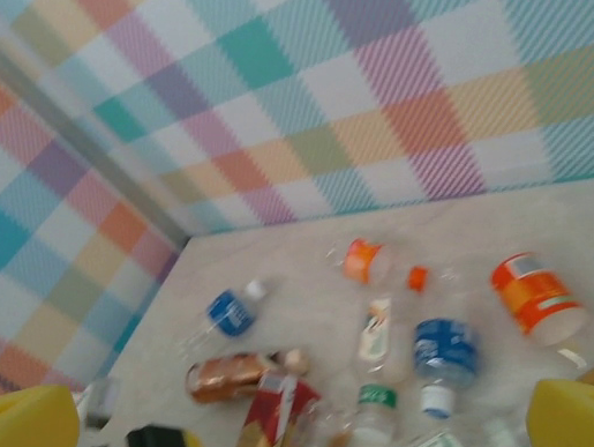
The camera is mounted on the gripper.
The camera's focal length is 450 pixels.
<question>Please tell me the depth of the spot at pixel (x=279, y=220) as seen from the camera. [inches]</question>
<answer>Around 35.2 inches</answer>
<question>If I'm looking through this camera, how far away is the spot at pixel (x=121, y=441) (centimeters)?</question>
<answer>Around 69.0 centimeters</answer>
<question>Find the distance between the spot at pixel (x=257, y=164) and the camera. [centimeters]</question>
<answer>Around 79.5 centimeters</answer>
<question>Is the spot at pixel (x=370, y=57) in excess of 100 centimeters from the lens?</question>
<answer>No</answer>
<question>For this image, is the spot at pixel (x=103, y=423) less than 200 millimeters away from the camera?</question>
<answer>No</answer>
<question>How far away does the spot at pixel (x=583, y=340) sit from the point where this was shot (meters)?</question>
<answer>Around 0.434 meters</answer>
